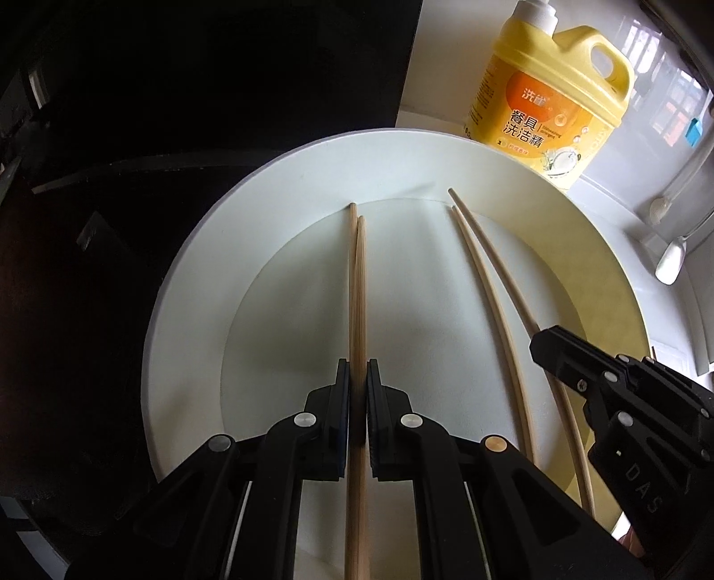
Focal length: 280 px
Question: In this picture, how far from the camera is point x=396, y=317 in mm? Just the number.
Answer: 154

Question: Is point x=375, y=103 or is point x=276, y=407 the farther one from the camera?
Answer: point x=375, y=103

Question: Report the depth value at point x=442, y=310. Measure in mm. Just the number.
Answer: 160

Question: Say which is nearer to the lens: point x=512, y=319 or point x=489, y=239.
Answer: point x=512, y=319

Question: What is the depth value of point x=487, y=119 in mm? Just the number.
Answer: 171

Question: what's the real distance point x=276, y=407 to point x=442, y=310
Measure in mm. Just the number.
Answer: 109

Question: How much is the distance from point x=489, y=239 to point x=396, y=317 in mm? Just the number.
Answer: 103

